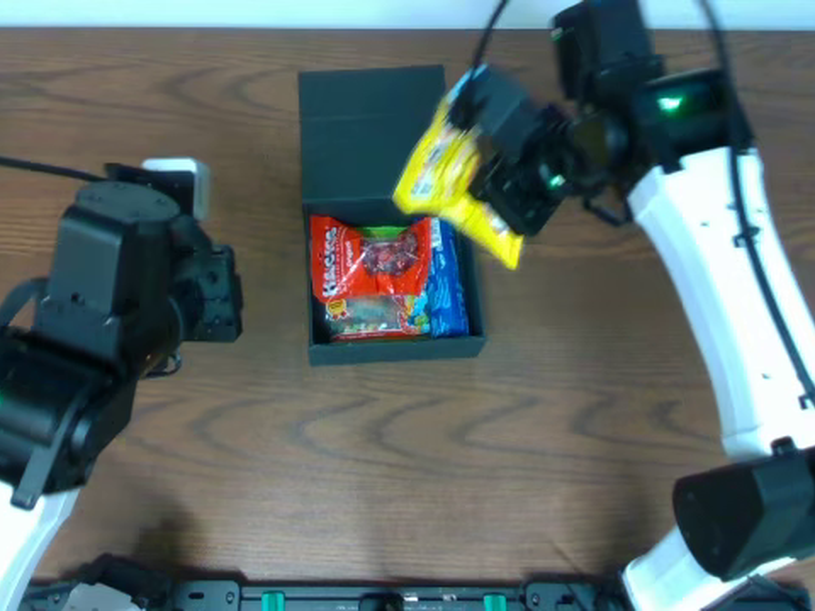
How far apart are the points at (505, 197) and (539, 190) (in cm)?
2.8
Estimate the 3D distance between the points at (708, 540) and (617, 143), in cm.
25.1
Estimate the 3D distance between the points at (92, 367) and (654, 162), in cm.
34.0
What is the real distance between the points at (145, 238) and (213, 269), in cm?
11.3
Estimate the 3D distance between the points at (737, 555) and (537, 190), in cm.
30.4
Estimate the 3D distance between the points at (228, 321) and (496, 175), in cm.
24.4
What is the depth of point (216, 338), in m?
0.559
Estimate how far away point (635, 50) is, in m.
0.524
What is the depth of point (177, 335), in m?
0.517
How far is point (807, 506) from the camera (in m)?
0.407
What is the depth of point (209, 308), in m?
0.550
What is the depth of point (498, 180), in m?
0.621
